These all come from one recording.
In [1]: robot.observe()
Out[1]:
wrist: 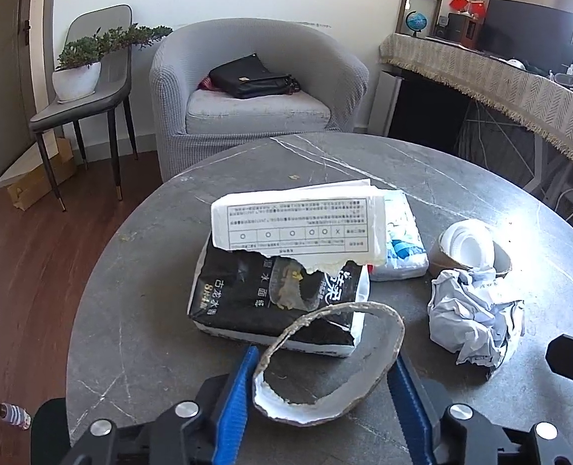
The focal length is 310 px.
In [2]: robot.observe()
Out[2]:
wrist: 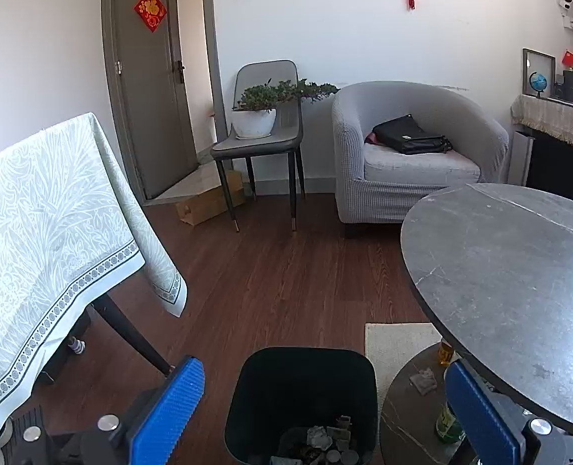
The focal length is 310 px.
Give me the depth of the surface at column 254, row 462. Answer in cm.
44.4 cm
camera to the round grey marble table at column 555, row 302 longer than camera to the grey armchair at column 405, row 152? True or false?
False
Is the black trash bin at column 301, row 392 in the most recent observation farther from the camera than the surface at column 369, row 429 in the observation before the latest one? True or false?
True
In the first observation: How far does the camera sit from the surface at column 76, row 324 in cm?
13.0 cm
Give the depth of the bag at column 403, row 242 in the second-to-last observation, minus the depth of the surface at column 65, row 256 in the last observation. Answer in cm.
-21.3 cm
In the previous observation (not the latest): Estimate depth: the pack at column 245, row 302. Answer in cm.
12.6 cm
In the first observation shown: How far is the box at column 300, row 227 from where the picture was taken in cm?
12.8 cm
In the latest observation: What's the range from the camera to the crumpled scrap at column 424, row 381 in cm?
53.4 cm
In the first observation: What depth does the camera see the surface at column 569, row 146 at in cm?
54.7 cm
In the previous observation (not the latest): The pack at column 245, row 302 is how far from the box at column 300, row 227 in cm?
3.9 cm
